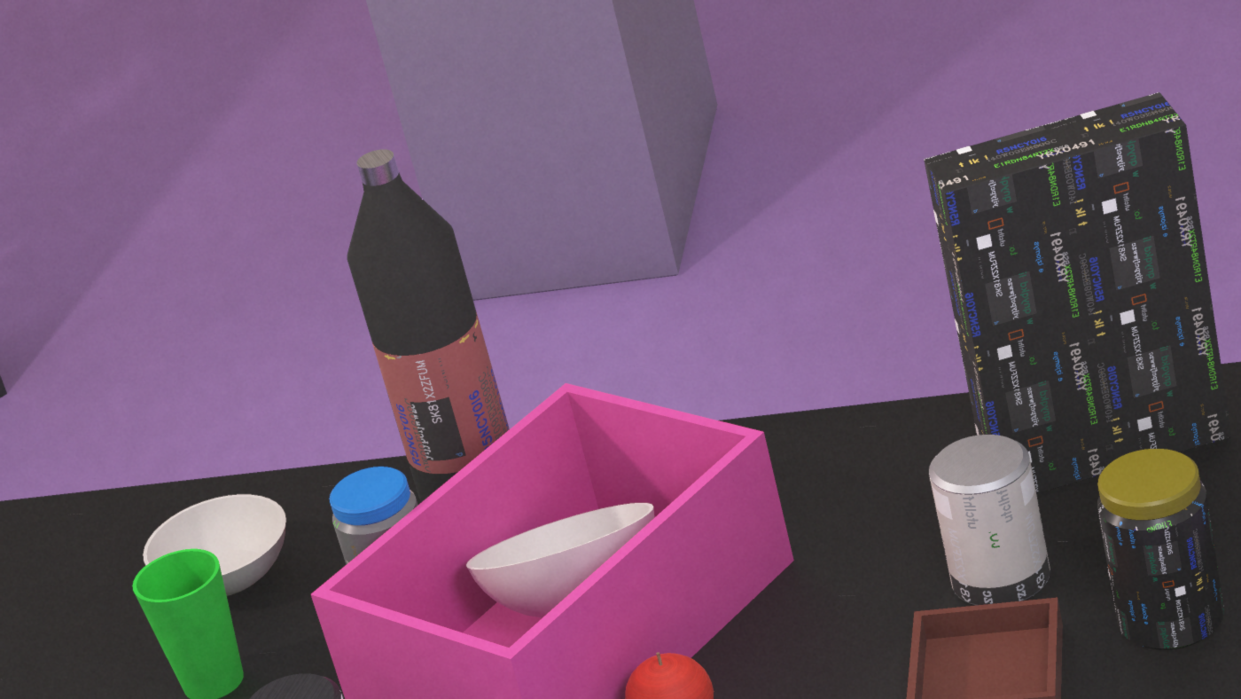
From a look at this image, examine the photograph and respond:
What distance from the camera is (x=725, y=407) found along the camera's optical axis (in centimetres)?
383.8

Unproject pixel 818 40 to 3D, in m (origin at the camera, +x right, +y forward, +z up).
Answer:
(0.289, 4.647, 0.451)

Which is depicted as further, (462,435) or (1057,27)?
(1057,27)

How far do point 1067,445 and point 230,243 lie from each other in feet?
7.388

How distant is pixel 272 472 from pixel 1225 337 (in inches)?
55.59

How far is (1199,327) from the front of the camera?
7.940 feet

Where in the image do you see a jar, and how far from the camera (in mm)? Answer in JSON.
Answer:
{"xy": [1159, 549], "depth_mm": 2213}

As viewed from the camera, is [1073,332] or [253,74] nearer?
[1073,332]

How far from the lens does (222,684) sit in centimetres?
246.8

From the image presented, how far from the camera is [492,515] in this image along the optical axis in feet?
8.113

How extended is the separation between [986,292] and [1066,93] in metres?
2.015

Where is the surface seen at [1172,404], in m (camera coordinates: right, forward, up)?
(0.424, 2.449, -0.043)

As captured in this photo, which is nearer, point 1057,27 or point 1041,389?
point 1041,389

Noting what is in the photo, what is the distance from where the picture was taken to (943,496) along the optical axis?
2313 millimetres

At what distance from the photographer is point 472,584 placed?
2469mm

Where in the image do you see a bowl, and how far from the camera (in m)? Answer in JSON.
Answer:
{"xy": [228, 535], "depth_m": 2.648}

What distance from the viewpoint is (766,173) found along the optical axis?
14.202 feet

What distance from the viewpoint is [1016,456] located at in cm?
231.7

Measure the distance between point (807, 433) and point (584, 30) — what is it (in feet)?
4.740
